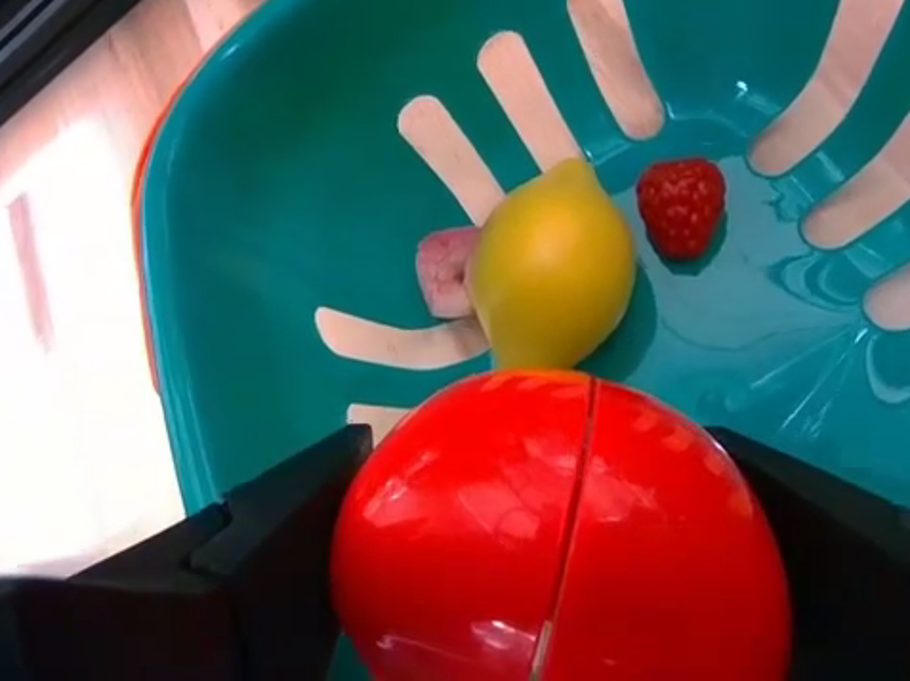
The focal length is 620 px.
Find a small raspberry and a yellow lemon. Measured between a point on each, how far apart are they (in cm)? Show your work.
Small raspberry: at (682, 201), depth ≈ 15.6 cm
Yellow lemon: at (556, 262), depth ≈ 14.0 cm
Gap across the image ≈ 3.8 cm
Depth gap = 15.6 - 14.0 = 1.6 cm
Straight-line distance = √(gap across the image² + depth gap²) = √(3.8² + 1.6²) = 4.1 cm
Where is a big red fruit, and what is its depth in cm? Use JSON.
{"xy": [561, 538], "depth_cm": 6.9}
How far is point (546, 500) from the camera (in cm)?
7.0
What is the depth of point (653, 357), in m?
0.165
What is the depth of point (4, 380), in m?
0.276
